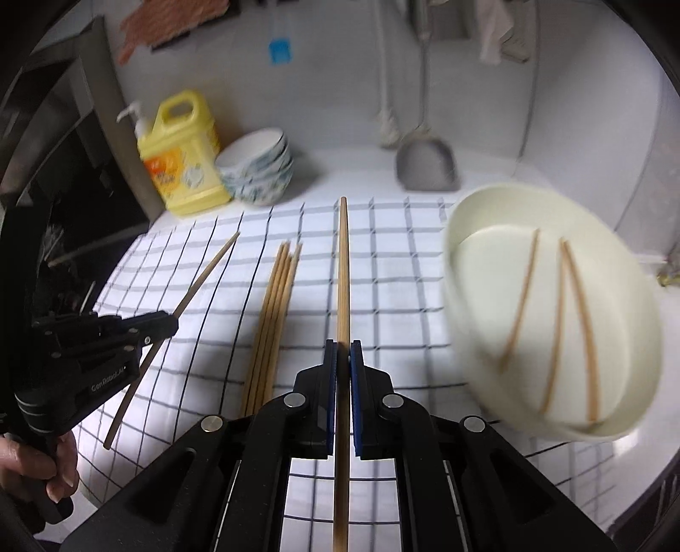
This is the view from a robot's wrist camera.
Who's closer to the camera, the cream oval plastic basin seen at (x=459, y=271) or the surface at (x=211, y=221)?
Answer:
cream oval plastic basin seen at (x=459, y=271)
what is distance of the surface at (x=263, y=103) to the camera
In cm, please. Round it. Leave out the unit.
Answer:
34
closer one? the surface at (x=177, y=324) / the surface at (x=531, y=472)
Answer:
surface at (x=531, y=472)
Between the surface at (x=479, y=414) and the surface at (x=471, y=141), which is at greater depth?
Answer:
surface at (x=471, y=141)
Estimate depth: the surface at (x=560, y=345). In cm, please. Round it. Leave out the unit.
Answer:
18
